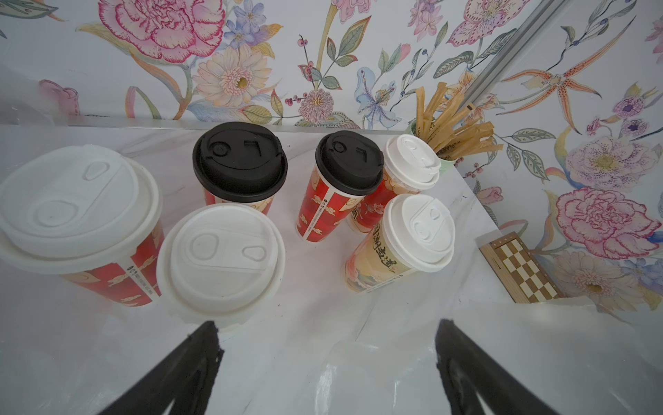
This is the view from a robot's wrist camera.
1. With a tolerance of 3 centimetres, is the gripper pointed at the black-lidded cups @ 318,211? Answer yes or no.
No
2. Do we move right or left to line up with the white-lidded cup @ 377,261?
Right
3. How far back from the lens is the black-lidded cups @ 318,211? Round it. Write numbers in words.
Thirty-two centimetres
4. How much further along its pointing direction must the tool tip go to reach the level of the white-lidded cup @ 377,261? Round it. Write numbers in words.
Sixteen centimetres
